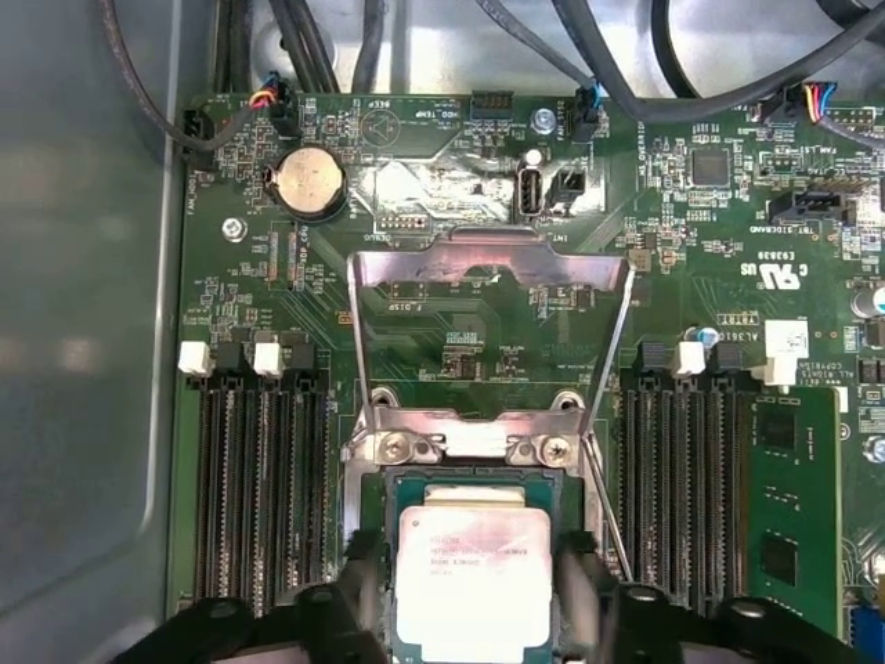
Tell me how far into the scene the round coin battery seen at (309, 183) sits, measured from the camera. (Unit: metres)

0.163 metres

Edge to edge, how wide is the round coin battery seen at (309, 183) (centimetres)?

2.3 centimetres

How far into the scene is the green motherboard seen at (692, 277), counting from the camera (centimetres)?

16.6 centimetres

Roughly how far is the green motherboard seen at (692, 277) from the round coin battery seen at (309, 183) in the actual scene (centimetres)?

11.9 centimetres

